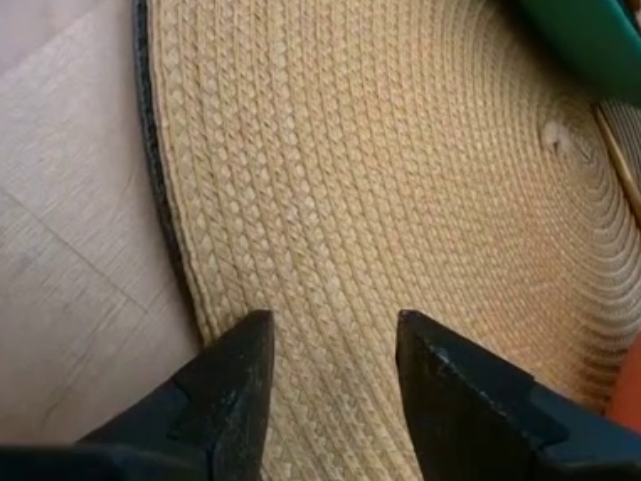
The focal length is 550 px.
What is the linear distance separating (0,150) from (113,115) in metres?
0.021

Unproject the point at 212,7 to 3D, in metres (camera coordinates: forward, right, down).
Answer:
(0.115, -0.023, -0.050)

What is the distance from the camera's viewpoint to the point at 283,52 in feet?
0.421

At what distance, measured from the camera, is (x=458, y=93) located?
177mm

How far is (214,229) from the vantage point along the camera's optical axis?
0.348 feet

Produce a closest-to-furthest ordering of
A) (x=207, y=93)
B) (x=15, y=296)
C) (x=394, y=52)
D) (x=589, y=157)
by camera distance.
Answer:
(x=15, y=296) < (x=207, y=93) < (x=394, y=52) < (x=589, y=157)

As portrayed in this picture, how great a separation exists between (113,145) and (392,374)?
0.079 metres

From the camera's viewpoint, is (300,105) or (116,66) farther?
(300,105)

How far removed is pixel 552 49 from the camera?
22.9 centimetres

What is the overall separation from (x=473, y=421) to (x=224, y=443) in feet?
0.108

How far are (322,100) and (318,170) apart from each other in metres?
0.019

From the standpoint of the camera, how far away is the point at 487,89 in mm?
189

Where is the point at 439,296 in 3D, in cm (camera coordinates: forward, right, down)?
(14.8, 3.2, 1.5)

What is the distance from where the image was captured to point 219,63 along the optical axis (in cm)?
11.4

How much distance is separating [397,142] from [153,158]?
73 mm

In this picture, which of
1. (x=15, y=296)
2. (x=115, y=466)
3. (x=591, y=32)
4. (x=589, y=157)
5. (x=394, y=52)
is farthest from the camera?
(x=589, y=157)

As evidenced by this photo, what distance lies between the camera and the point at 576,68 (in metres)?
0.215

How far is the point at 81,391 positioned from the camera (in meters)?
0.086

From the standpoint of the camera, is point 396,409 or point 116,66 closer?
point 116,66

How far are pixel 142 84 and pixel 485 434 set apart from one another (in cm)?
8.1

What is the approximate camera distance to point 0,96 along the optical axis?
8.3 cm

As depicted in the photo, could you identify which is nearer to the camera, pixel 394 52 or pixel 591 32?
pixel 394 52

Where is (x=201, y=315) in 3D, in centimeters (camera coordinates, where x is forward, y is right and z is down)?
(10.0, -2.2, 1.4)
